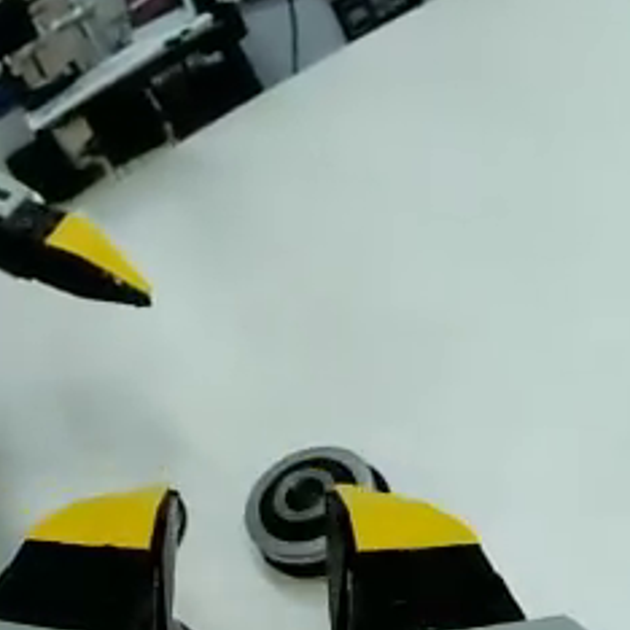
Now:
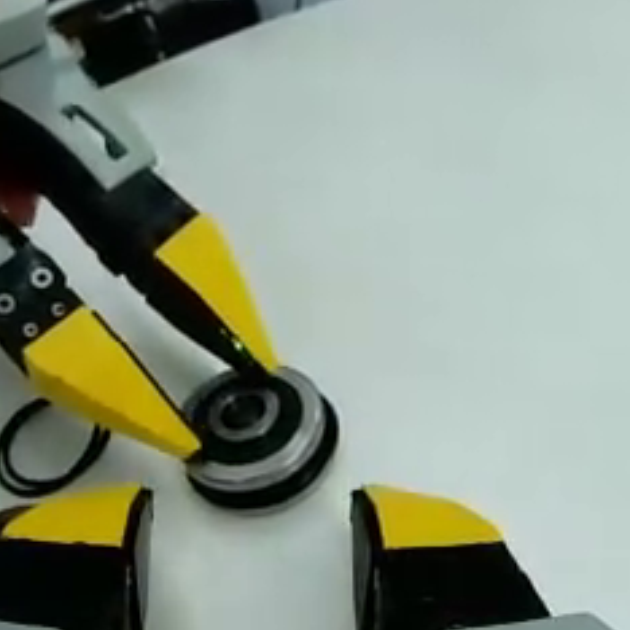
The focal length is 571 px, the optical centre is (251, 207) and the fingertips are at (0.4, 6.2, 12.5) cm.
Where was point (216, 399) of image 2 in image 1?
[279, 485]
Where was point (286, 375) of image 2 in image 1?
[337, 455]
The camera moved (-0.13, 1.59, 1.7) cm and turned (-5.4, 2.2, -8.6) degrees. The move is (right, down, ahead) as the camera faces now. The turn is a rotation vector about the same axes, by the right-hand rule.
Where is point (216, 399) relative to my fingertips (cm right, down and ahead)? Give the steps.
Same point in image 1: (279, 485)
Lens distortion: too large to triangulate
Depth by eye ≈ 15.0 cm
Right of the camera ≈ -0.9 cm
Down from the camera ≈ 5.3 cm
Offset = (right, down, depth) - fingertips = (-0.9, 5.3, 15.0) - (0.4, 6.2, 12.5) = (-1.3, -0.9, 2.5) cm
Between the fingers? no
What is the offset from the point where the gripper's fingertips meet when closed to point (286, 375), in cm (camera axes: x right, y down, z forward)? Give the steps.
Same point in image 1: (337, 455)
Lens distortion: too large to triangulate
Depth by eye ≈ 15.2 cm
Right of the camera = (x - centre x) × depth / focal length = (286 - 251) × 15.2 / 571 = 0.9 cm
Down from the camera = (y - centre y) × depth / focal length = (375 - 207) × 15.2 / 571 = 4.5 cm
Offset = (right, down, depth) - fingertips = (0.9, 4.5, 15.2) - (0.4, 6.2, 12.5) = (0.5, -1.7, 2.7) cm
Between the fingers? no
